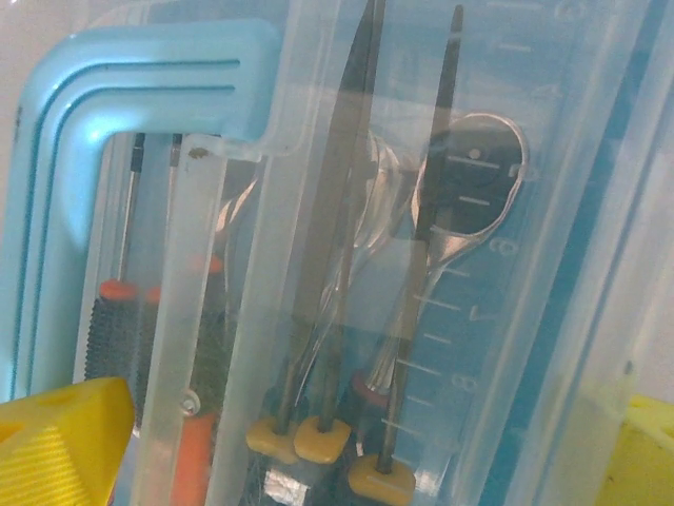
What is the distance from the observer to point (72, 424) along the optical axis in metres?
0.074

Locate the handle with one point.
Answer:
(126, 84)

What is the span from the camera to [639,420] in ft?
0.234

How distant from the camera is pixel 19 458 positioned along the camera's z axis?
6.3 cm

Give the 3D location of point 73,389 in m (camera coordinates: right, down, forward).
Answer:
(-0.054, 0.028, 0.084)

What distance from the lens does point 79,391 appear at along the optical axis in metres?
0.083

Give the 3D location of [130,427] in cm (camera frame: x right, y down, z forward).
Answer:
(-4.7, 4.0, 9.4)

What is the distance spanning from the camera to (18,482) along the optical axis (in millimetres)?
63

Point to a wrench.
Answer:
(463,179)

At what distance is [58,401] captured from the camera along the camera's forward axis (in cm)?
7.9

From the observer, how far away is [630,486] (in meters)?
0.070

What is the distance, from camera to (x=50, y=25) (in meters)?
0.233
